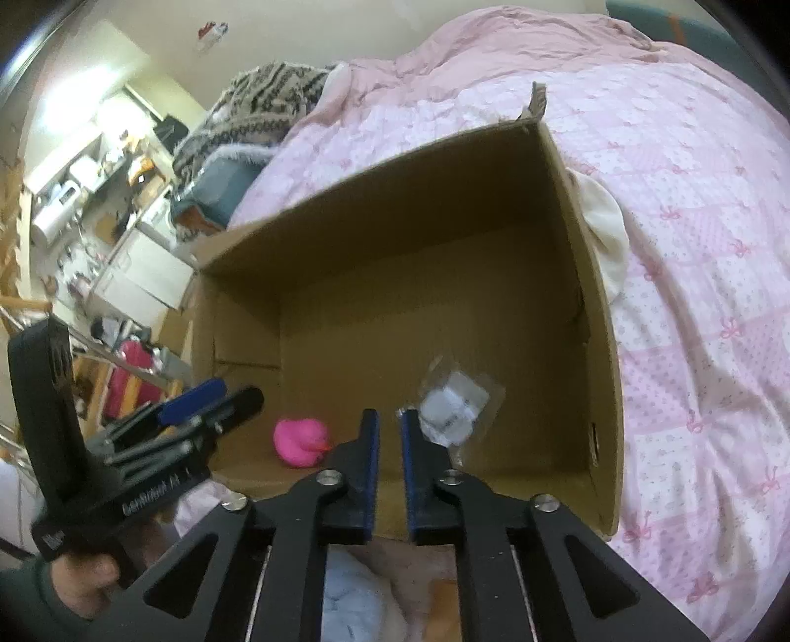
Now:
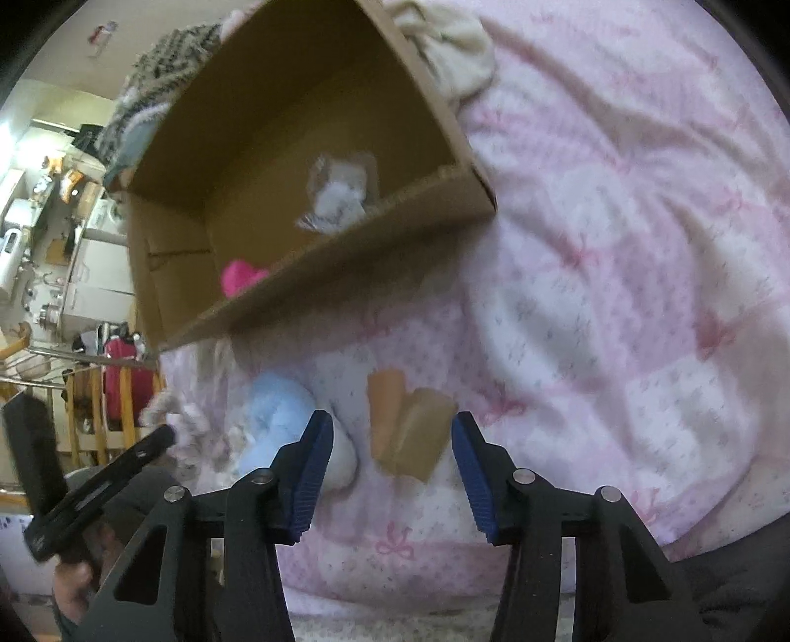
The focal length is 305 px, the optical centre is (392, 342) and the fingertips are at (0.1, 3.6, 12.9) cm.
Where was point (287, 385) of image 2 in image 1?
[356, 567]
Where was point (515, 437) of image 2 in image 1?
out of view
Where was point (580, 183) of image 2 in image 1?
[662, 454]
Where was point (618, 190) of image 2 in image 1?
[687, 465]
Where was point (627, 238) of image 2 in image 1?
[678, 517]
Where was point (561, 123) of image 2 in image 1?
[665, 371]
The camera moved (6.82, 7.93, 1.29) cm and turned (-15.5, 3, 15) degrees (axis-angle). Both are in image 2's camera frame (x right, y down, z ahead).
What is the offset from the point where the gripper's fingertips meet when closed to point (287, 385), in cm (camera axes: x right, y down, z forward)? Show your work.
Match in image 1: (356, 567)
Lens distortion: too large to triangulate
Depth: about 18.2 cm
Right of the camera: about -6.6 cm
Down from the camera: about 2.7 cm
Offset = (right, down, depth) - fingertips = (-6.6, 2.7, 18.2) - (0.1, 3.6, 12.9) = (-6.7, -0.9, 5.3) cm
Would the fingertips close on that exact spot? no
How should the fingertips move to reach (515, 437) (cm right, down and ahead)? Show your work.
Match in image 1: out of view, so can't triangulate
Depth: about 12.7 cm
Right of the camera: about 5.7 cm
Down from the camera: about 4.4 cm
Offset = (right, down, depth) - fingertips = (5.7, 4.4, 12.7) - (0.1, 3.6, 12.9) = (5.6, 0.8, -0.2) cm
Would the fingertips close on that exact spot? no
